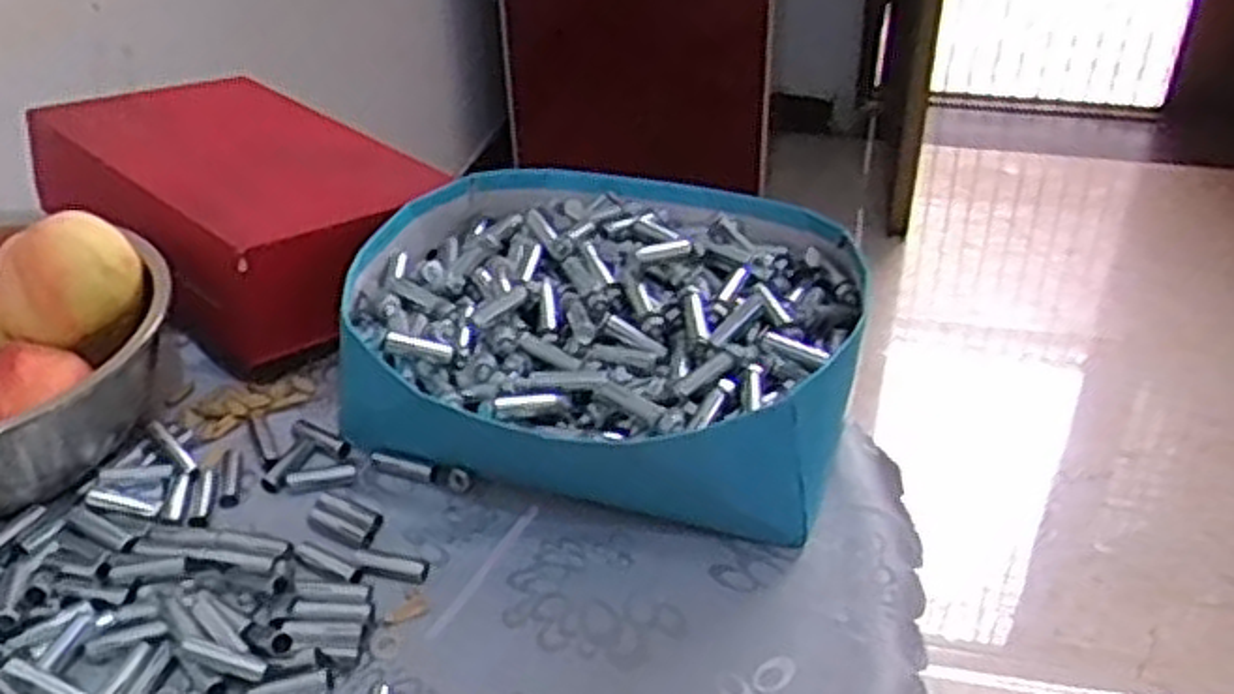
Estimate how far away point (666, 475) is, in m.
0.621
